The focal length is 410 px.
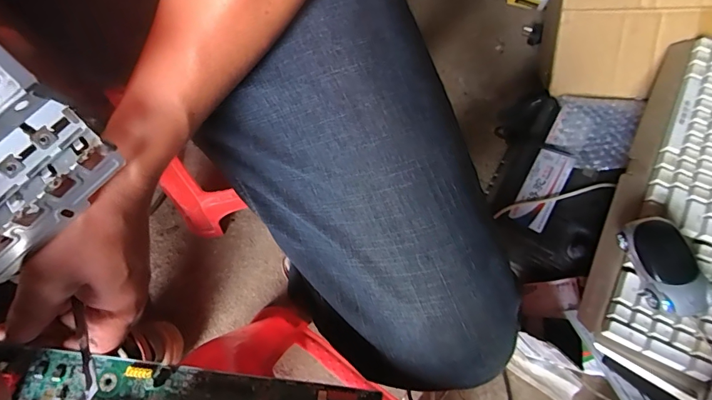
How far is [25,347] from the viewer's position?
252 mm

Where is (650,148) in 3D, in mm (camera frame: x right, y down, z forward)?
(364, -64, 516)

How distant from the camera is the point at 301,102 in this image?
0.911ft

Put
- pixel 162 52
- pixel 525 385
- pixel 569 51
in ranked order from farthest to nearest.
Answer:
1. pixel 525 385
2. pixel 569 51
3. pixel 162 52

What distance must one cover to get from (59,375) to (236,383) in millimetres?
106

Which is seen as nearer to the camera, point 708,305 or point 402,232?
point 402,232

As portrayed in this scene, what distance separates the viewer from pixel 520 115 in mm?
711

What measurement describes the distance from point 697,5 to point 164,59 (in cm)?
68.7

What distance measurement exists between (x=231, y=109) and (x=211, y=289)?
1.727 feet

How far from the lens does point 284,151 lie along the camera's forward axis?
290 millimetres

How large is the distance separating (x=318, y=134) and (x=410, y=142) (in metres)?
0.061

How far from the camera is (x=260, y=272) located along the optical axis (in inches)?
29.60

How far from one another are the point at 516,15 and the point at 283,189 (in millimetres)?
851

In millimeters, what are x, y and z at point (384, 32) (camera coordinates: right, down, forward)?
(19, -113, 275)

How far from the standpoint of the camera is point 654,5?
1.887 feet

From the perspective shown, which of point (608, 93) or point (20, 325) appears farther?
point (608, 93)

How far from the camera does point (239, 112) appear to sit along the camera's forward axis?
11.68 inches

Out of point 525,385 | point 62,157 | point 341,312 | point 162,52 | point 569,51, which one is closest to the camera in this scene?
point 62,157

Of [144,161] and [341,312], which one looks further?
[341,312]

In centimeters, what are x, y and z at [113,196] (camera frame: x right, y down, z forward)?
(-13.9, -0.2, 23.5)

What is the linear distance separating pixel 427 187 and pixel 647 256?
1.023ft

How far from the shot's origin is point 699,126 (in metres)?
0.504

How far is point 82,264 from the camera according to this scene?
22.7 centimetres
